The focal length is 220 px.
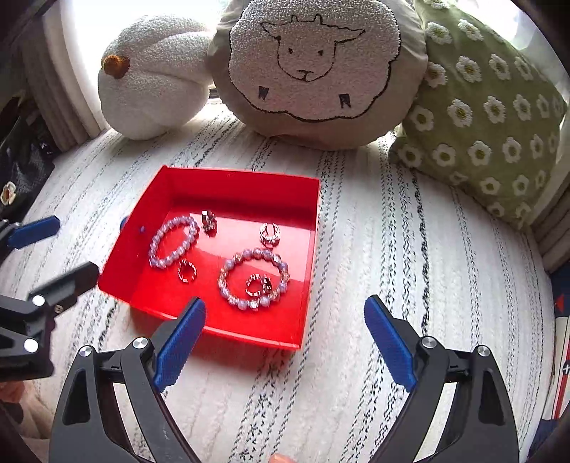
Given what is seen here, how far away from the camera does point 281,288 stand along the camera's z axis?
0.698 feet

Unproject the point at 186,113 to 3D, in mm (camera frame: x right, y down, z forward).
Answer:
(-191, -244, 352)

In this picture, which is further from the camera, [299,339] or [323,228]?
[323,228]

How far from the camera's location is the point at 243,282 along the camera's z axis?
22.2cm

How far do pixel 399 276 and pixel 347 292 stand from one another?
70 millimetres

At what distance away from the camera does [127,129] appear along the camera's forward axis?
339 mm

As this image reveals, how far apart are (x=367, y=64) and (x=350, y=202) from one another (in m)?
0.195

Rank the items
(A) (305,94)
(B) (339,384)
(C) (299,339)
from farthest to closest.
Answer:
(A) (305,94)
(B) (339,384)
(C) (299,339)

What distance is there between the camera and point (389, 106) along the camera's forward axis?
0.837 ft

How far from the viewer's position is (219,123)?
40.5cm

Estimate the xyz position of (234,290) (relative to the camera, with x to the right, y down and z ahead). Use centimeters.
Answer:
(-5.0, 5.5, 21.7)

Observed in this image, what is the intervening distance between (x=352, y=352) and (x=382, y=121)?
31.8 cm

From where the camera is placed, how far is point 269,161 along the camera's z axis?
1.078 feet

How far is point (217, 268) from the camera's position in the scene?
23.1cm

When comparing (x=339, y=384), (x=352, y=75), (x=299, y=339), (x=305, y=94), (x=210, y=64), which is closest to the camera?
(x=299, y=339)

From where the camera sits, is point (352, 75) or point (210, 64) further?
point (210, 64)

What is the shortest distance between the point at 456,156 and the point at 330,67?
244 mm

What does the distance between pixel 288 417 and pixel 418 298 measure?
190 millimetres

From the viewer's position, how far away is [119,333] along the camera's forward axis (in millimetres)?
184

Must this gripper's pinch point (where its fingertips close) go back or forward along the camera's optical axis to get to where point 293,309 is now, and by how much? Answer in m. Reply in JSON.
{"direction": "forward", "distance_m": 0.079}

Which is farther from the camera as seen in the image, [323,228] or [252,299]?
[323,228]

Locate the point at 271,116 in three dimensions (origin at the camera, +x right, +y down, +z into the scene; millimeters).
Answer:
(-18, -187, 304)

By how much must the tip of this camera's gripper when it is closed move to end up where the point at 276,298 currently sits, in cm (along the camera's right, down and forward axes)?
(-0.8, 2.3, 7.9)

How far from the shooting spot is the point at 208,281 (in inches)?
8.75

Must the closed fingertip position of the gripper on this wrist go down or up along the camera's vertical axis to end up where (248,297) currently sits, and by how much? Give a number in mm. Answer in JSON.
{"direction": "down", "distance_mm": 24}

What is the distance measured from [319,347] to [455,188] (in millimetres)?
375

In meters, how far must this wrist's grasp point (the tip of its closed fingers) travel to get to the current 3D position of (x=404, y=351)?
0.078
